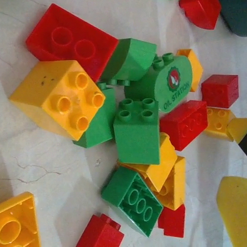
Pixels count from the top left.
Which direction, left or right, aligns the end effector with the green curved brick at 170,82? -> It's right for the green curved brick at 170,82.
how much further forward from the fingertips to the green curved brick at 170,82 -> I'd say 122 millimeters.
